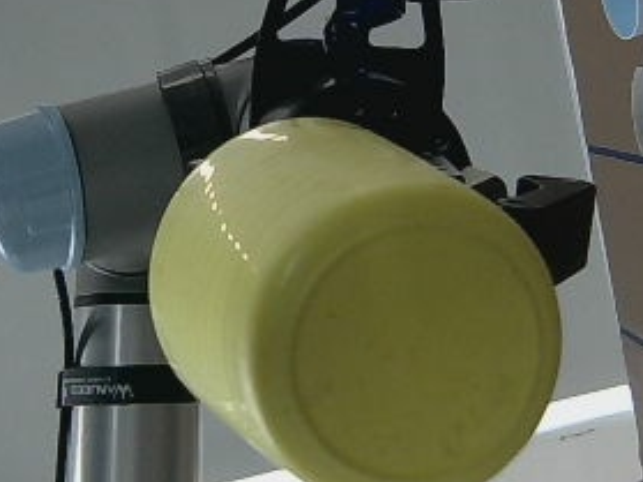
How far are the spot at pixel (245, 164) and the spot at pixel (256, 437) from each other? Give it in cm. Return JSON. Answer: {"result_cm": 8.1}
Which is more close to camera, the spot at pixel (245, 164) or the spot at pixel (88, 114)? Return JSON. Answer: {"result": "spot at pixel (245, 164)"}
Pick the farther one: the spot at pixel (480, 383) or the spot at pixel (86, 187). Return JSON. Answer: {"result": "spot at pixel (86, 187)"}
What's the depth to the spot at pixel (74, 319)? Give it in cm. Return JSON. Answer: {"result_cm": 58.4}
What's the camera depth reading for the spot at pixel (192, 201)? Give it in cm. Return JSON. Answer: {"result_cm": 28.6}
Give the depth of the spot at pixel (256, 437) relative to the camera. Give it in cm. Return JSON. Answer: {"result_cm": 21.9}
